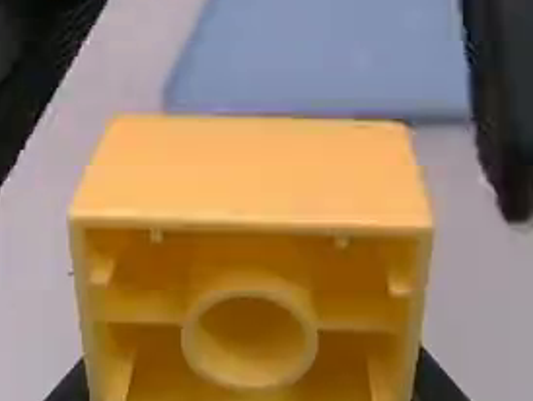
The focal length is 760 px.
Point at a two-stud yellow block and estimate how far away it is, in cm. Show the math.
Location: (253, 172)
Opposite edges: (82, 336), (419, 346)
Apparent span = sqrt((419 - 82)^2 + (346 - 336)^2) = 337 px
Real span: about 3.2 cm
Distance from the camera = focal length * real span / apparent span = 760 * 3.2 / 337 = 7.2 cm
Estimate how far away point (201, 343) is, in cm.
7.4
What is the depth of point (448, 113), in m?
0.512
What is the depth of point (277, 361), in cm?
7.5
